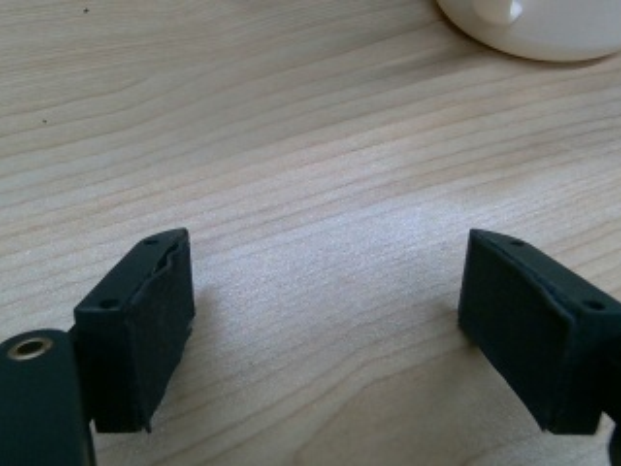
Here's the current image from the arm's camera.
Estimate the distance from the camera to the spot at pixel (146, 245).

3.2 in from the camera.

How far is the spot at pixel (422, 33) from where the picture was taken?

Roughly 6.4 in from the viewpoint.

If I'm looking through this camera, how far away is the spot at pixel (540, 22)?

The spot at pixel (540, 22) sits about 5.5 in away.

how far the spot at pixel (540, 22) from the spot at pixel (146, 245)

Roughly 5.6 in in a straight line.

